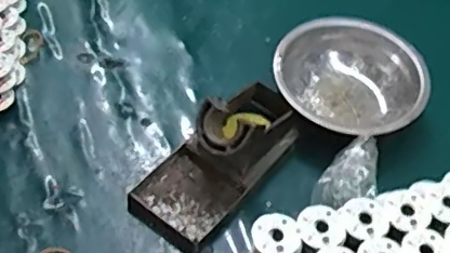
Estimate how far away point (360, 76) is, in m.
0.513
